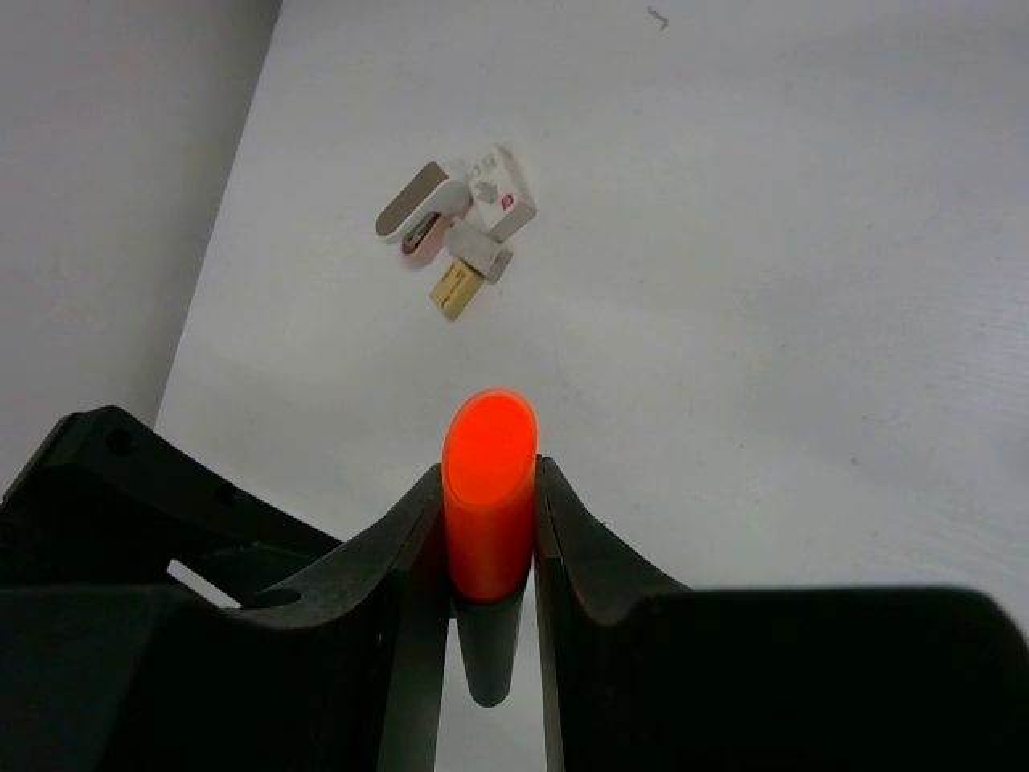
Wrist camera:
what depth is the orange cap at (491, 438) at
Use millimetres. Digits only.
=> 122
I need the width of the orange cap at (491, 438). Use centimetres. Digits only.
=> 1.7
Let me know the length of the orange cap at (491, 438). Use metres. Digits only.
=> 0.042
